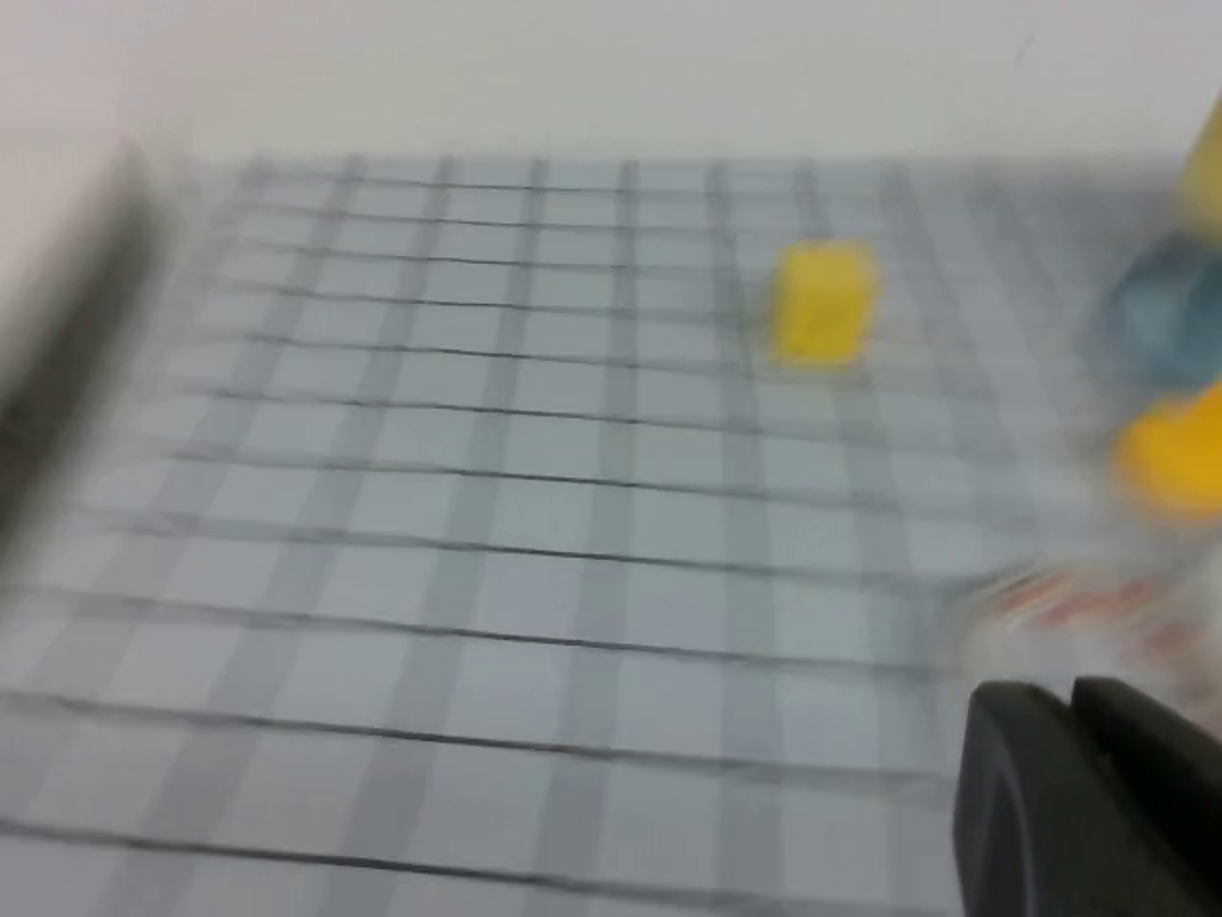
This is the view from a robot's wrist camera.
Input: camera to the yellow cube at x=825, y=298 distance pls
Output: About 473 millimeters.
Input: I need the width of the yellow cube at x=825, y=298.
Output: About 42 millimeters across.
